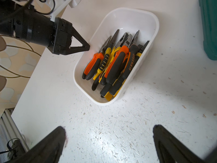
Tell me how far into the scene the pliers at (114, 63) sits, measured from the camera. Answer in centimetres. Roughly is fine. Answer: 22 centimetres
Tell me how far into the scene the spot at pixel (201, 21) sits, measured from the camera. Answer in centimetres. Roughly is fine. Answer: 22 centimetres
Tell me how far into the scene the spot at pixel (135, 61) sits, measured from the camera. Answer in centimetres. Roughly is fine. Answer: 22 centimetres
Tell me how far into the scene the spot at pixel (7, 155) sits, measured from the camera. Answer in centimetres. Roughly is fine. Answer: 38 centimetres
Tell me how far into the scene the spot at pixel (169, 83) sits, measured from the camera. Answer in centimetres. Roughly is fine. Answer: 22 centimetres
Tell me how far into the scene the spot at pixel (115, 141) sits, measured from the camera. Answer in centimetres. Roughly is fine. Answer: 24 centimetres
